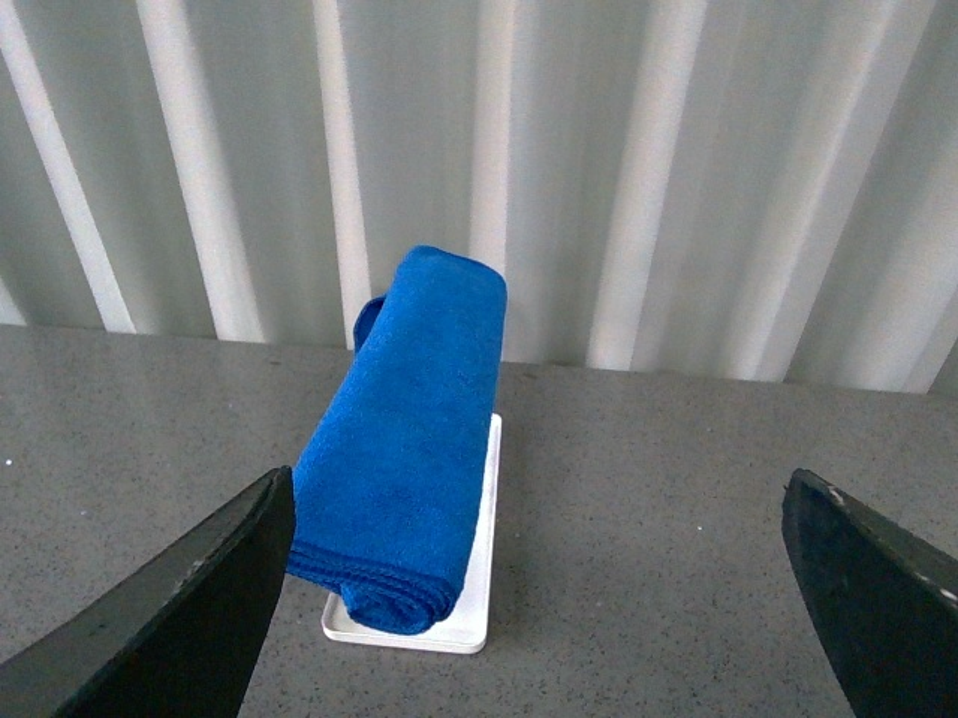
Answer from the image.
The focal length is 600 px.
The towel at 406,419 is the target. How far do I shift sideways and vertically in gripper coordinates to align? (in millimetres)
Left: 50 millimetres, then down: 127 millimetres.
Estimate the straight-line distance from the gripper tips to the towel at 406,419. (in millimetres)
Around 245 millimetres.
